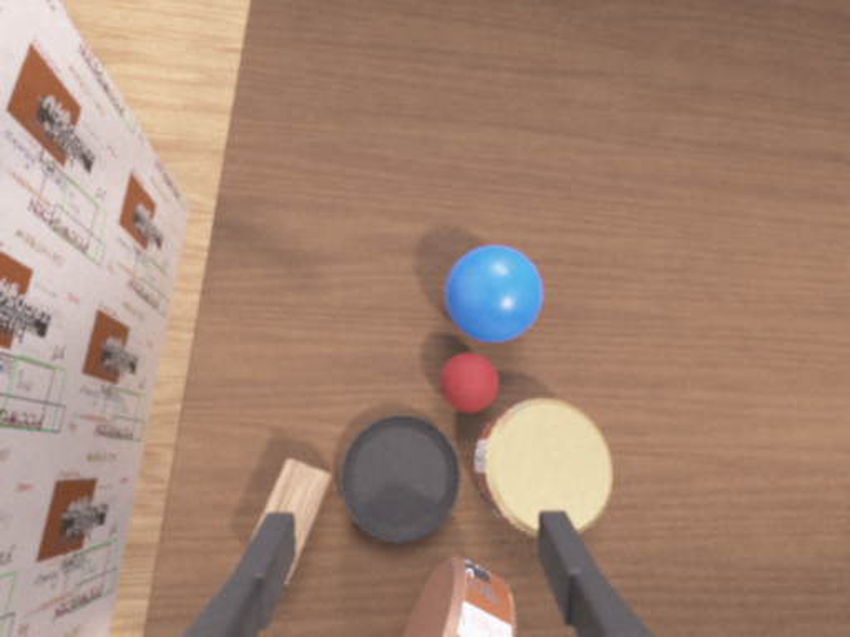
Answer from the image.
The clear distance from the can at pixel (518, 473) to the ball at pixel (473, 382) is 1.1 cm.
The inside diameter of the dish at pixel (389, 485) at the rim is 7.5 cm.
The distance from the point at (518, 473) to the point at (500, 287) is 11.6 cm.
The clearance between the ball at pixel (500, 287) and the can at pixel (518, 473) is 4.3 cm.
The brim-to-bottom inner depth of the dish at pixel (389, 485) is 0.9 cm.
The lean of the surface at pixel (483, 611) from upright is 48°.
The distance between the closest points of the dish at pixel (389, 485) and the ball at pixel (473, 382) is 1.7 cm.
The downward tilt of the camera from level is 70°.
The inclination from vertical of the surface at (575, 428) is 90°.
